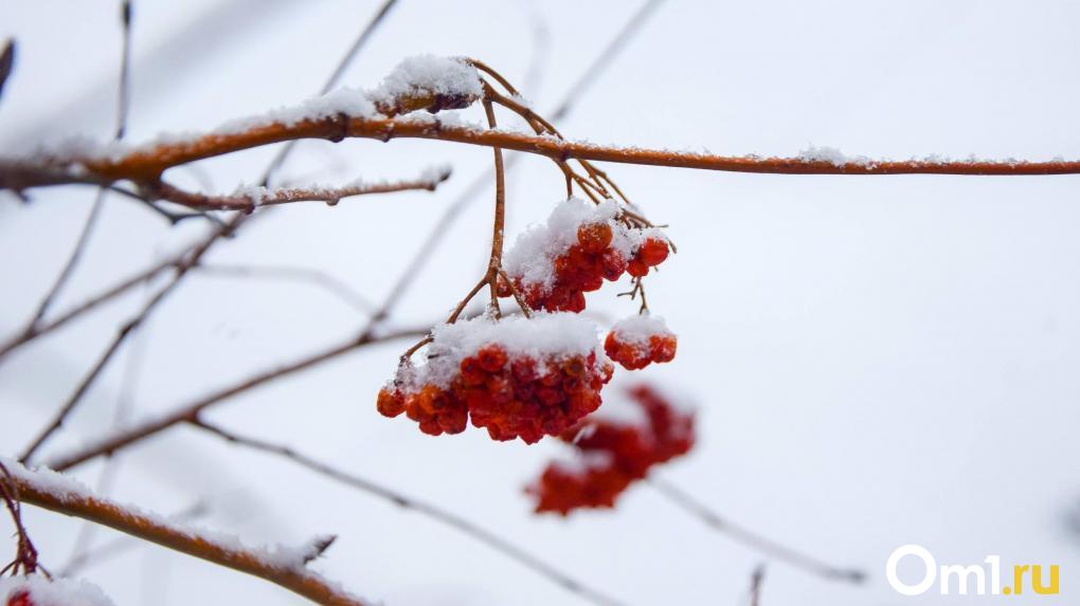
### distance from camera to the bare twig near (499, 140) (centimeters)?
22.1

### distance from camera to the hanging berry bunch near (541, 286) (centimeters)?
28.2

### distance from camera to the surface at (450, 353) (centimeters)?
26.4

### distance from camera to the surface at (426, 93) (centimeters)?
23.2

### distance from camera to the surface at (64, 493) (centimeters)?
26.0

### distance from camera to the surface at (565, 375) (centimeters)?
26.2

